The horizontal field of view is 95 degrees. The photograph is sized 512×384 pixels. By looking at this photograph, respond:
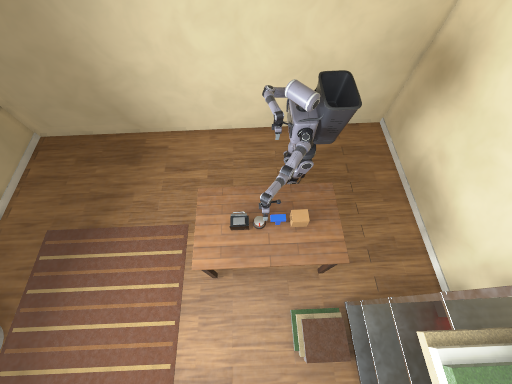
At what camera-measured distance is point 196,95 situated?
111.06 inches

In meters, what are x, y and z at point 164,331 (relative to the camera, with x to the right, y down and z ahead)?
(-0.870, 1.326, 2.220)

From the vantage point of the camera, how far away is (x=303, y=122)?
1679 millimetres

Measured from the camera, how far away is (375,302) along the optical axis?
1712 millimetres

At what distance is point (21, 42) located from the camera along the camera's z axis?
2.21 metres

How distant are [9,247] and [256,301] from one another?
2830 millimetres

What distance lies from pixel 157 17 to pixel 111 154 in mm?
1878

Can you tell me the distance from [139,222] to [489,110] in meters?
3.45

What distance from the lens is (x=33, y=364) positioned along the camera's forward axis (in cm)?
212.1

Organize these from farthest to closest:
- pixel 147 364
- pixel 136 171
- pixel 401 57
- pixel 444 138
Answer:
pixel 136 171 > pixel 401 57 > pixel 444 138 > pixel 147 364

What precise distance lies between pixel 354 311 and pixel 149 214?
2.44 meters

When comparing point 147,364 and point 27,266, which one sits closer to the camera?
point 147,364

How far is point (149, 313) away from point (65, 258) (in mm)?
1160

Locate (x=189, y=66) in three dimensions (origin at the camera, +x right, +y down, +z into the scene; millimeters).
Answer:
(-708, -1336, 2486)

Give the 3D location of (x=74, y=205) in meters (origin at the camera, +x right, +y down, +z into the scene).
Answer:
(-2.212, 0.165, 2.846)

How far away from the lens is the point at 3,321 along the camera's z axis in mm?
2290

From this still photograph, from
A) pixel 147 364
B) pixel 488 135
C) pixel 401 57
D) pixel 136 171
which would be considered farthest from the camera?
pixel 136 171

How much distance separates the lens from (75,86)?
104.17 inches

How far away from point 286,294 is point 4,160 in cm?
371.3

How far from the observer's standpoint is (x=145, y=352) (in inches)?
84.54

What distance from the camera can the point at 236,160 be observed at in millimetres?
3102

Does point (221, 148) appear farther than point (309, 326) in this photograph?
Yes
